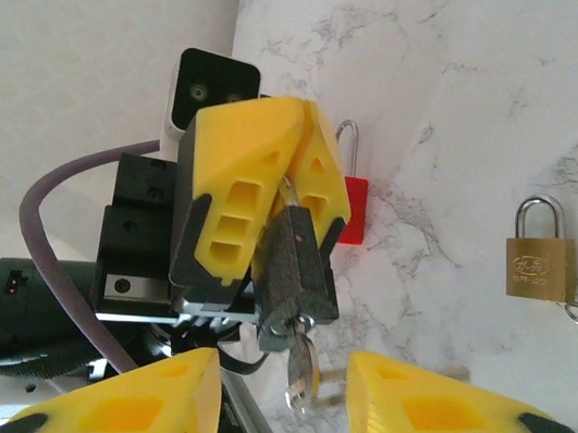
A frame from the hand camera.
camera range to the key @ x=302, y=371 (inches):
4.1
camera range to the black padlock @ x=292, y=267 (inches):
4.2
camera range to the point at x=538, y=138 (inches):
7.2
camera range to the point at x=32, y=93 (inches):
24.1
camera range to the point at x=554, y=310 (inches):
6.7
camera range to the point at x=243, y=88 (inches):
8.3
